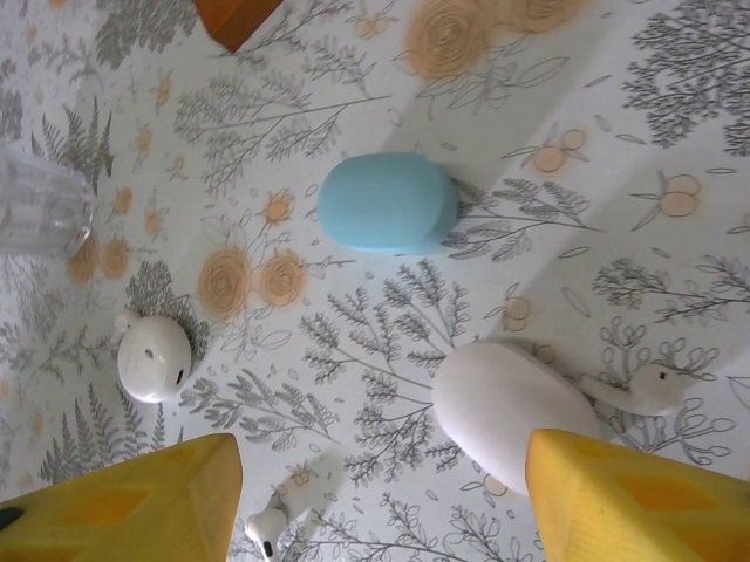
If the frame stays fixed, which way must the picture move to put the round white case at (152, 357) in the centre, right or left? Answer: Right
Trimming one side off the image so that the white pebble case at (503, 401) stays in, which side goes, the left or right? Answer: Left
